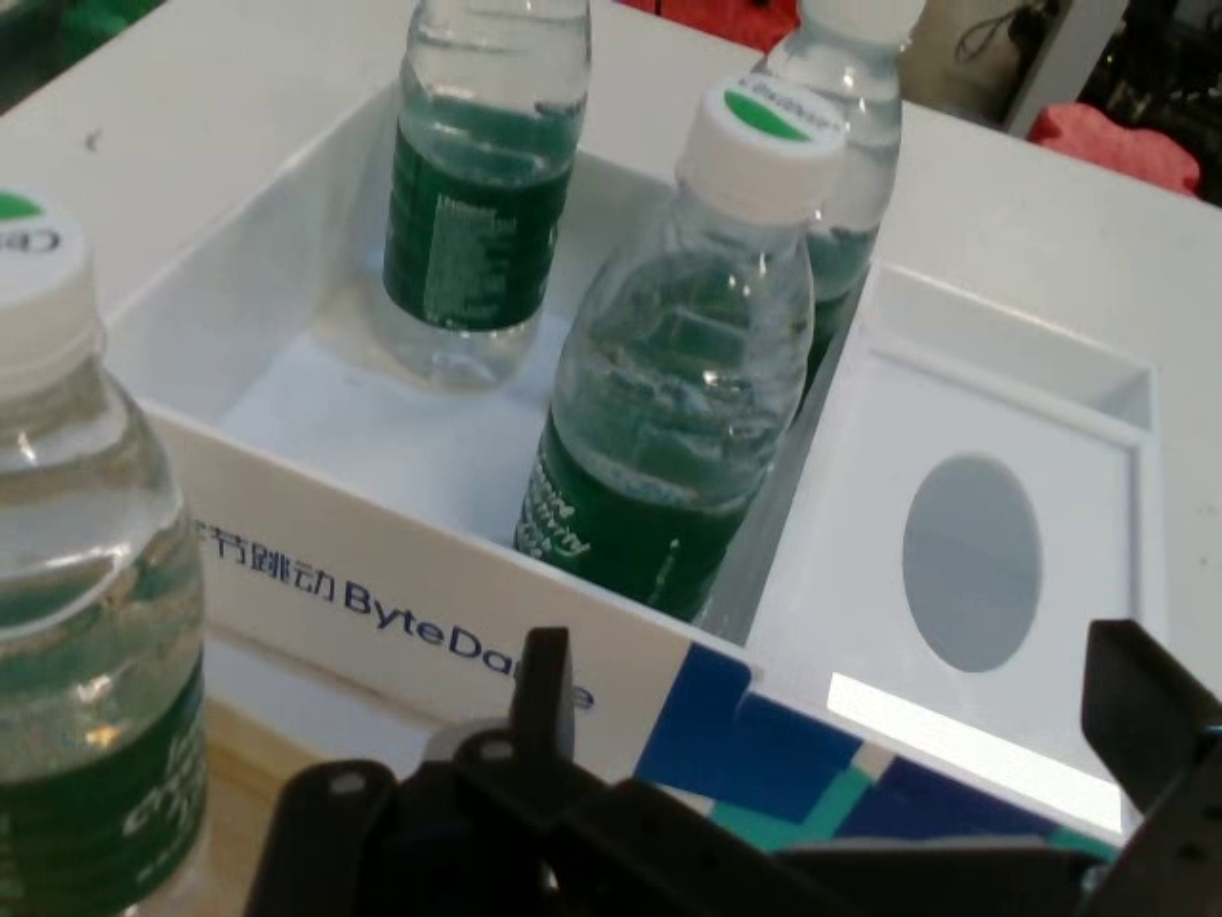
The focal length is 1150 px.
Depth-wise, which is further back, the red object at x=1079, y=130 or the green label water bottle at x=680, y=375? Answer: the red object
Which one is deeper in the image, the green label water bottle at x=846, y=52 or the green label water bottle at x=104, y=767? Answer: the green label water bottle at x=846, y=52
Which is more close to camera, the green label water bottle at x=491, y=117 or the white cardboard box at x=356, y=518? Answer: the white cardboard box
